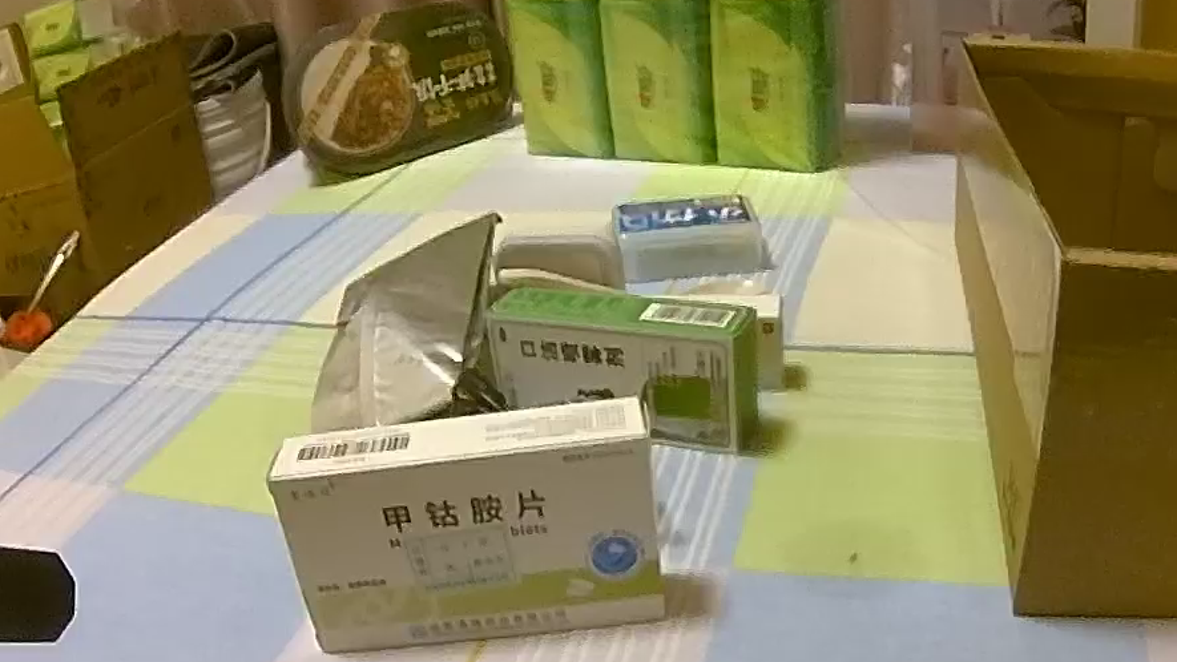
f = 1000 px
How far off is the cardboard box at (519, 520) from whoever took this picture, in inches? 12.0 inches
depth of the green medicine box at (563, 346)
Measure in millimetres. 416 millimetres
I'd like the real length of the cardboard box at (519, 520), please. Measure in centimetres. 11.8 centimetres
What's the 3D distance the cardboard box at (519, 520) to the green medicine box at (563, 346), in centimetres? 12.9 centimetres
